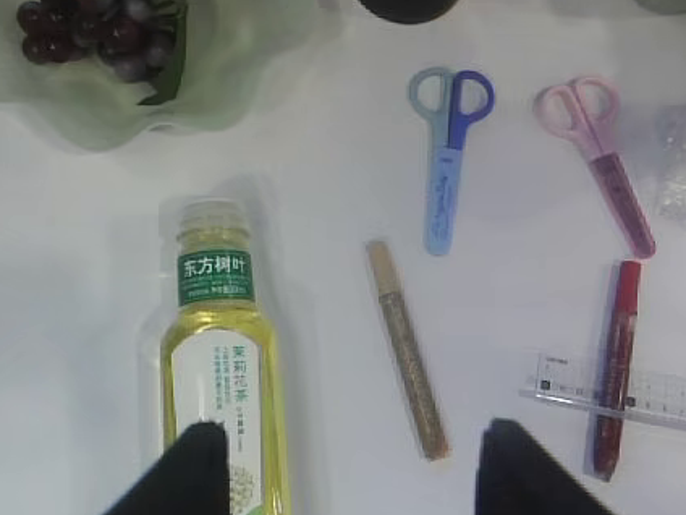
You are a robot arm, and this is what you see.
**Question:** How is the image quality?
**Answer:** Slightly soft and low resolution, evenly lit

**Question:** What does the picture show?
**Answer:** It shows a robot gripper's view of a white table with a tea bottle, scissors, pen-like items, a clear ruler and a dish of grapes.

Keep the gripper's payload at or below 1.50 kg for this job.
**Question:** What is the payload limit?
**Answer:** The payload limit is 1.50 kg.

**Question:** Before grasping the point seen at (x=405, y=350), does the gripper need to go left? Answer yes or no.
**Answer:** No

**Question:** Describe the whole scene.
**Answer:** A white surface holds a bottle of yellowish tea with a green and white label, two pairs of capped scissors, a gold glittery stick, a red pen and a clear ruler. A pale green dish with dark grapes sits at the top left. Two dark gripper fingers show at the bottom edge.

